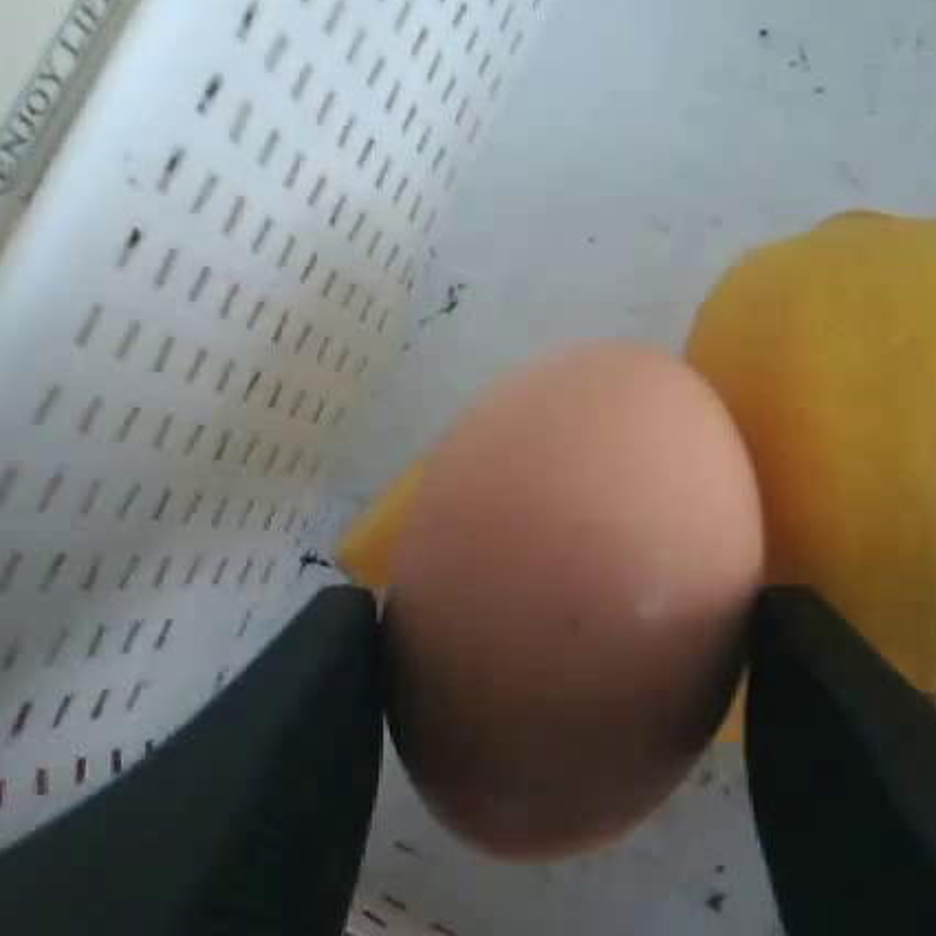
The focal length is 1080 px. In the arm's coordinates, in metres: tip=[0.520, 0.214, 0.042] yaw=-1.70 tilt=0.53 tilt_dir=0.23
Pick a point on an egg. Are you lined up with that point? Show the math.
Egg: at (575, 520)
Spot straight below the gripper: (554, 652)
Offset right in the picture ≈ 0.005 m
Offset up in the picture ≈ 0.015 m
Picture right, in the arm's axes = (cos(yaw), sin(yaw)) = (cos(-1.70), sin(-1.70)) = (-0.129, -0.992)
Picture up, in the arm's axes = (-sin(yaw), cos(yaw)) = (0.992, -0.129)
Move = offset right × picture right + offset up × picture up = 0.005 × (-0.129, -0.992) + 0.015 × (0.992, -0.129) = (0.014, -0.007) m
Goal = tip + move = (0.520, 0.214) + (0.014, -0.007) = (0.534, 0.207) m
Length of the move = √(0.014² + (-0.007)²) = 0.016 m
Lined up (within 0.02 m)? 0.016 < 0.02, so yes
